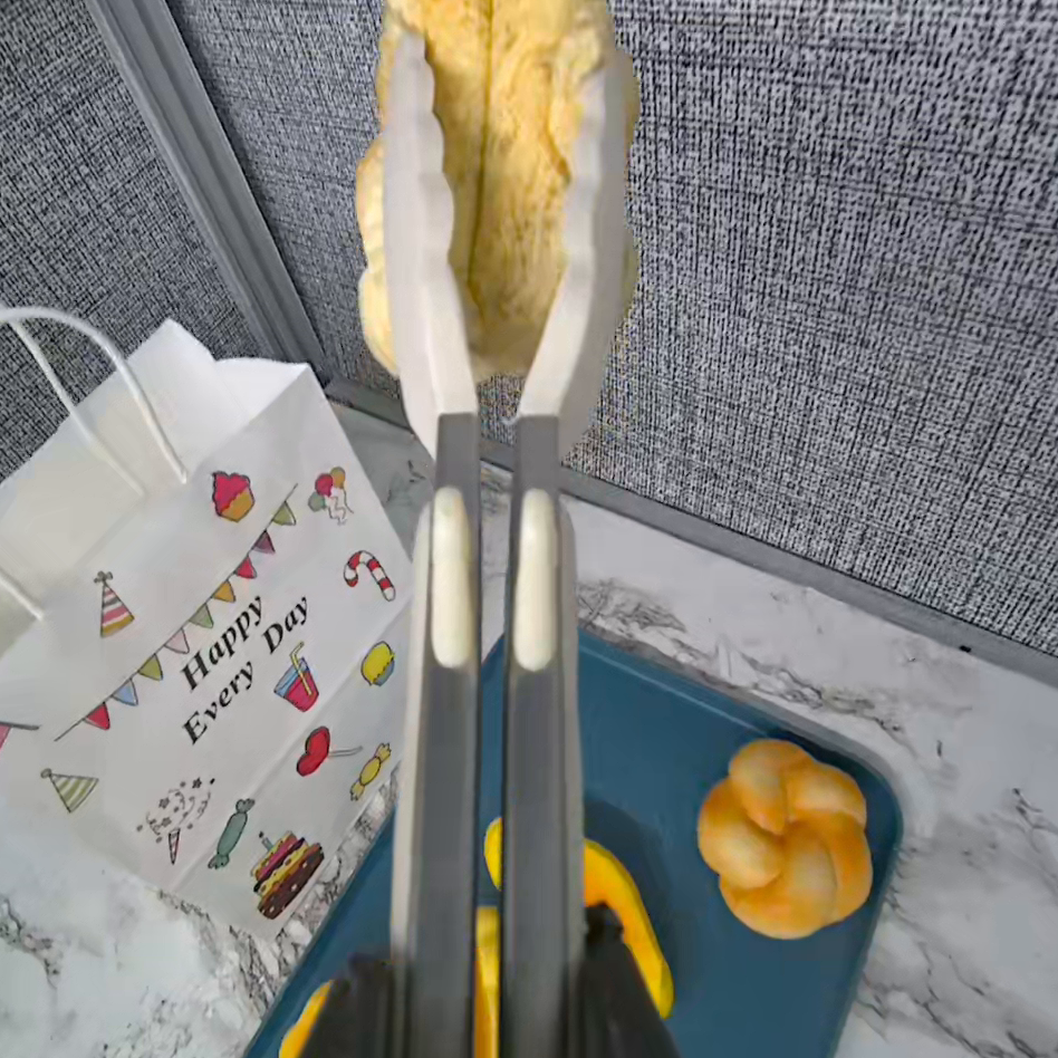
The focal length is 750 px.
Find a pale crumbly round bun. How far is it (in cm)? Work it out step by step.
Pixel: (785, 848)
Endpoints: (716, 871), (863, 798)
Size in pixels = sqrt((863 - 716)^2 + (871 - 798)^2) = 164 px
True size: about 9.0 cm
Distance = focal length * true size / size in pixels = 750 * 9.0 / 164 = 41.2 cm
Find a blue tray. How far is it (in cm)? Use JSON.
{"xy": [762, 992], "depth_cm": 39.8}
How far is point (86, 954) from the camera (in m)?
0.505
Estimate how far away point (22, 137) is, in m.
0.533
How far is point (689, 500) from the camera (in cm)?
56.7
